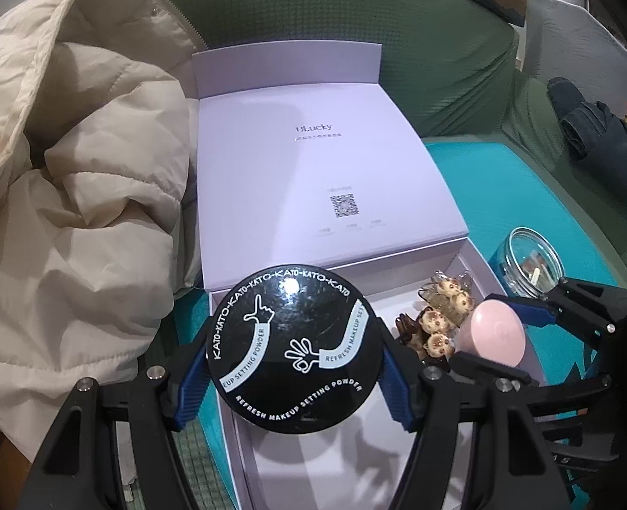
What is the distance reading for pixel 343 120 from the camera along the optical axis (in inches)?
9.31

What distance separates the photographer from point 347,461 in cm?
14.5

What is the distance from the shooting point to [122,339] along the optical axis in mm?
128

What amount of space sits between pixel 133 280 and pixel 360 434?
0.604 feet

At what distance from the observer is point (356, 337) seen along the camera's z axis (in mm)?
94

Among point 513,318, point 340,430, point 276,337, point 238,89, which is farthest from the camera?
point 238,89

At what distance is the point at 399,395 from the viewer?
76mm

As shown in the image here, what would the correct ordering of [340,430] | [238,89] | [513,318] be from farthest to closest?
[238,89] > [340,430] > [513,318]

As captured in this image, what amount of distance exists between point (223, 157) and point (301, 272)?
153mm

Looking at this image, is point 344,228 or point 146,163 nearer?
point 146,163

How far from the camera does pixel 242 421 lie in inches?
5.83

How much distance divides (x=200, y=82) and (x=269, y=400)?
0.297 meters

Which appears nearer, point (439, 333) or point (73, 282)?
point (73, 282)

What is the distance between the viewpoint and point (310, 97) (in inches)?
9.75

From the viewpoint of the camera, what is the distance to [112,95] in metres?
0.128

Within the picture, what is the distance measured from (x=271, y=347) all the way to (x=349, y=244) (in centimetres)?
11.4

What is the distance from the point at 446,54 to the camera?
0.319 m

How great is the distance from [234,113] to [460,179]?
1.060 ft

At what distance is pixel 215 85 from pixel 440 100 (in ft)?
1.337

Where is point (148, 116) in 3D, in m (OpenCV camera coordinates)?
(-0.112, -0.096, 0.136)

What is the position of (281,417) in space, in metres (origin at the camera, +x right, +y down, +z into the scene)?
(-0.010, 0.056, 0.077)

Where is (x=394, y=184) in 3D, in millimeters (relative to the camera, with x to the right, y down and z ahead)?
(70, -60, 212)

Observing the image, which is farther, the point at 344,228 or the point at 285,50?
the point at 285,50
